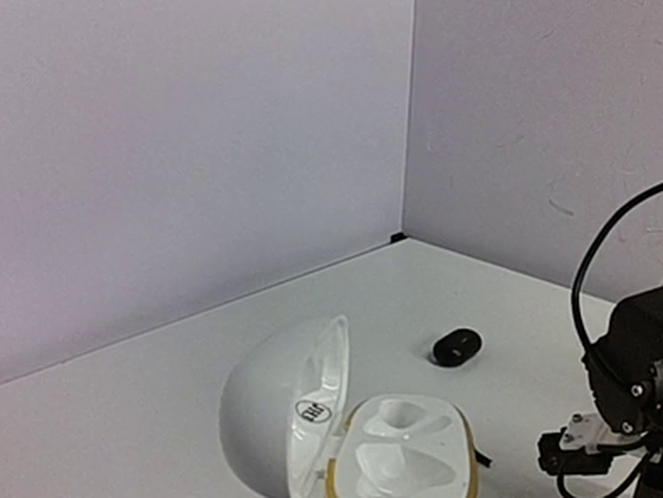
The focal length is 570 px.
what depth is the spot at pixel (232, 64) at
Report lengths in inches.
27.8 in or so.
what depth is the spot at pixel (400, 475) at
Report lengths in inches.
3.0 in or so.
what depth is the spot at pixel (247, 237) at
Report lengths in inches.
31.6 in or so.
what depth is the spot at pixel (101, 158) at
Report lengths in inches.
24.1 in or so.
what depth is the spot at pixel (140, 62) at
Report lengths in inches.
24.1 in or so.
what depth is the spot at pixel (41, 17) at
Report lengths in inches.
20.1 in or so.
